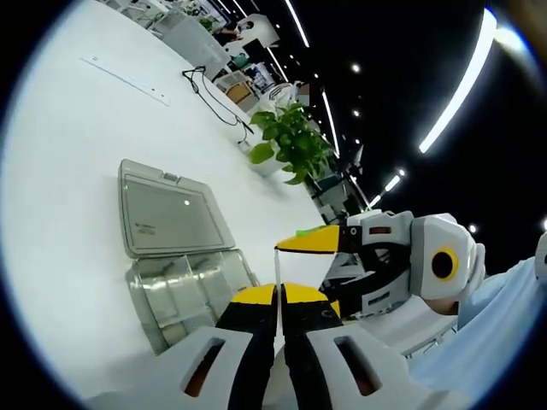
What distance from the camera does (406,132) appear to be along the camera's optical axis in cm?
273.6

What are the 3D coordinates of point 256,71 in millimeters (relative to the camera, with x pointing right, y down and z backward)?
(-566, -3577, -3872)

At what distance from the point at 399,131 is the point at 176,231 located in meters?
4.134

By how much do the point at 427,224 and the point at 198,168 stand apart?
0.376 meters

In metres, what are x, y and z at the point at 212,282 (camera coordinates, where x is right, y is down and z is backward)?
(-0.090, 0.107, -0.219)

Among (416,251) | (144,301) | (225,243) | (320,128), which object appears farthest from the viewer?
(320,128)

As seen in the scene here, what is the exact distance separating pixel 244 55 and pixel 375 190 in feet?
16.635

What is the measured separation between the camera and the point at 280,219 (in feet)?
2.057

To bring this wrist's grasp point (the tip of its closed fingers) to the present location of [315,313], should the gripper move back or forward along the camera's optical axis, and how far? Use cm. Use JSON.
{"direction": "back", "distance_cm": 4.7}

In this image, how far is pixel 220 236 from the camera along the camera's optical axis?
250mm

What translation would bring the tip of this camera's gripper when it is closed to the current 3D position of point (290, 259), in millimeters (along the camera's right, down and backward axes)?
(32, 102, -391)

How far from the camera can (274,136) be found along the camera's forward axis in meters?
0.588

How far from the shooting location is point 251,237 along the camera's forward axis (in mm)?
389

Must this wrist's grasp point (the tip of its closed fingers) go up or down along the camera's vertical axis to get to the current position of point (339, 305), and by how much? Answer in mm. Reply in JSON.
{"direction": "down", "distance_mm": 24}

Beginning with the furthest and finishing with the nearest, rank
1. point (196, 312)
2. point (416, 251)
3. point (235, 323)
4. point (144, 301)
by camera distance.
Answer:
point (196, 312)
point (416, 251)
point (144, 301)
point (235, 323)

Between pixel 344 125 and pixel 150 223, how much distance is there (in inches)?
217.98

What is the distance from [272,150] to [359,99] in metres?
4.163

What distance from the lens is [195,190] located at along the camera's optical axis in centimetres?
25.6

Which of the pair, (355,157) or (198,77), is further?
(355,157)

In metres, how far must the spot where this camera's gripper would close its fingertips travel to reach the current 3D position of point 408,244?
0.121

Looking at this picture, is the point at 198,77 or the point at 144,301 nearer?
the point at 144,301

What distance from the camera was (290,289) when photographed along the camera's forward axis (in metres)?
0.094

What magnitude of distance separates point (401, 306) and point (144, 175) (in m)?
3.075

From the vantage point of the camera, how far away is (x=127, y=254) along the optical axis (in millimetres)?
111

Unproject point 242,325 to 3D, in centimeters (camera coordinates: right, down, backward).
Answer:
(-1.5, 5.0, -6.1)

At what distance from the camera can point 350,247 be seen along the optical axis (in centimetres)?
13.0
